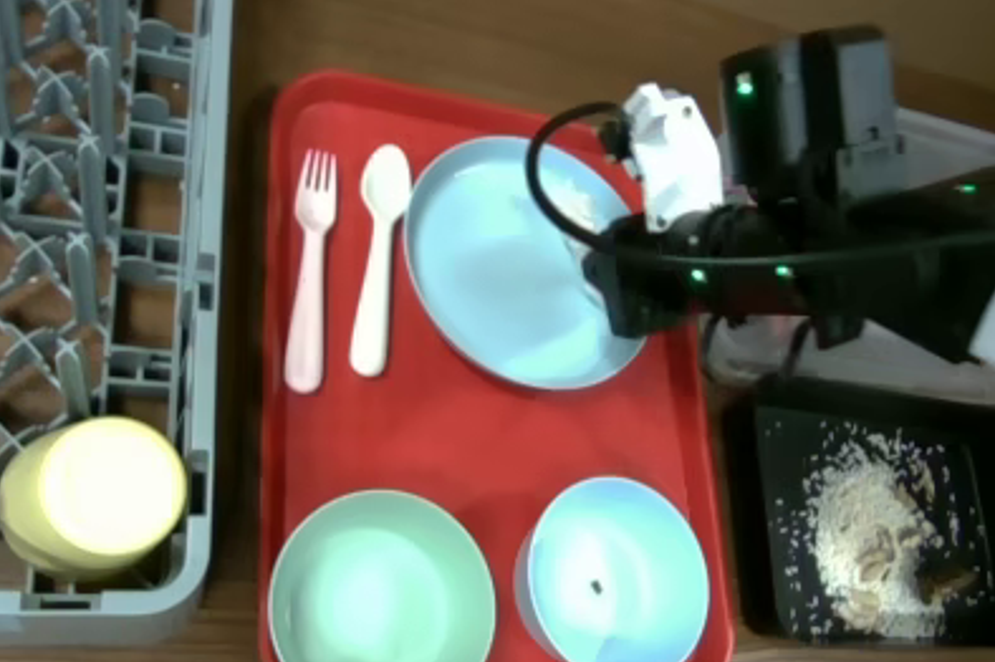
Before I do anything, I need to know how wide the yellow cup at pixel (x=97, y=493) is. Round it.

0.08 meters

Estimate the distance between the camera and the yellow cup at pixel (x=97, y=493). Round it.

0.33 meters

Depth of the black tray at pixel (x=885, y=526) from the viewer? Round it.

0.61 meters

